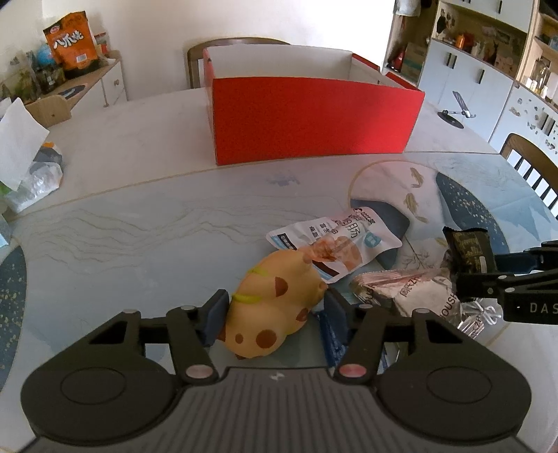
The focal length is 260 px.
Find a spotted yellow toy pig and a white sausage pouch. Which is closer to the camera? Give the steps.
Spotted yellow toy pig: pixel (272, 307), depth ≈ 13.8 cm
White sausage pouch: pixel (335, 244), depth ≈ 21.3 cm
Depths: 13.8 < 21.3
Answer: spotted yellow toy pig
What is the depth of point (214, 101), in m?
0.232
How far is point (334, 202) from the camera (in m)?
0.272
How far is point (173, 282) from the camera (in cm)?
19.7
